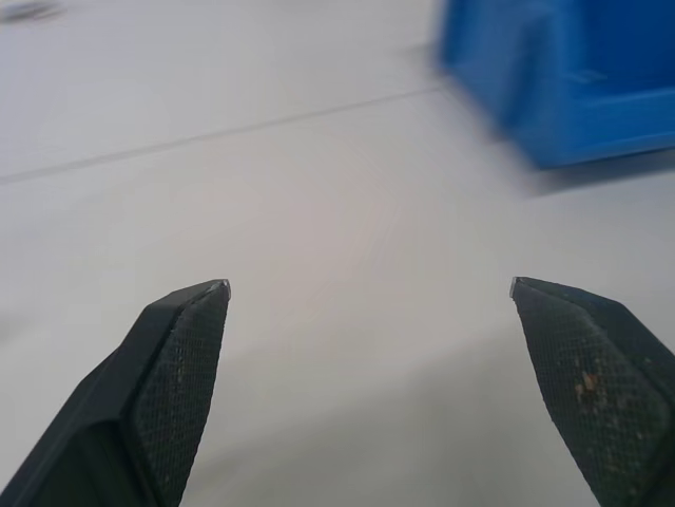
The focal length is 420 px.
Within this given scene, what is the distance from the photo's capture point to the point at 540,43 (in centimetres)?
19.8

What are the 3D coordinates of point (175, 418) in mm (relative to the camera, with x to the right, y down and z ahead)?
(-28, 28, 70)

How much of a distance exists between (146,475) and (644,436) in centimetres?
7.3

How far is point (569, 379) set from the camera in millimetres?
78

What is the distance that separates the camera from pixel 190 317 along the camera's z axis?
0.259 ft

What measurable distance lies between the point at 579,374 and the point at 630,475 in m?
0.02

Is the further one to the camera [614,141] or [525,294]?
[614,141]

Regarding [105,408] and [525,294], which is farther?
[525,294]

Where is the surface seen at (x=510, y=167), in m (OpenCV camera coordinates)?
(0.090, -0.045, 0.215)

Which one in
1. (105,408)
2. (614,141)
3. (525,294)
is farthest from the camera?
(614,141)

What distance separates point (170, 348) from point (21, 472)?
2.4 cm

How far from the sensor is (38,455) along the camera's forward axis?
55 mm

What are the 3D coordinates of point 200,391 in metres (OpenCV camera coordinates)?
(-0.027, 0.027, 0.083)

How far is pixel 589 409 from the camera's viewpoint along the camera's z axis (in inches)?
2.83

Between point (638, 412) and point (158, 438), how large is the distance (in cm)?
7.3

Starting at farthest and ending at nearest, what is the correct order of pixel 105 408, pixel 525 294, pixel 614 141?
pixel 614 141
pixel 525 294
pixel 105 408

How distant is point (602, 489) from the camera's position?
0.07m

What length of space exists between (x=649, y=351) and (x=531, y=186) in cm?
15.6

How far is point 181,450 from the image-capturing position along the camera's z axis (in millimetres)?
72

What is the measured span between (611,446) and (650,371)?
0.01 metres

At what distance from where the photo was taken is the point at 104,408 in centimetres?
5.8

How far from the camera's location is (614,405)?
0.216 feet
